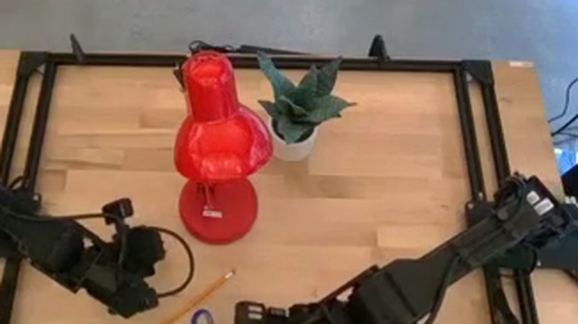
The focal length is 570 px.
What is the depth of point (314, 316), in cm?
65.9
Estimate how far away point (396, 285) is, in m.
0.57
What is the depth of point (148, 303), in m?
0.88
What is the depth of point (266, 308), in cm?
68.9
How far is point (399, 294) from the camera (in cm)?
56.6
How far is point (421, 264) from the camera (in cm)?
58.6
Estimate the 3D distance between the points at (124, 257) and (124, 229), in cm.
6.7
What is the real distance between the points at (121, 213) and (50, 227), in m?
0.16
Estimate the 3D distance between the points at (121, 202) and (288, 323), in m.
0.35
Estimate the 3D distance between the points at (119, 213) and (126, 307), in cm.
17.3
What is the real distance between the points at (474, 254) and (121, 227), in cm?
54.4
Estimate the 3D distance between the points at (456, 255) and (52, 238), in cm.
50.3
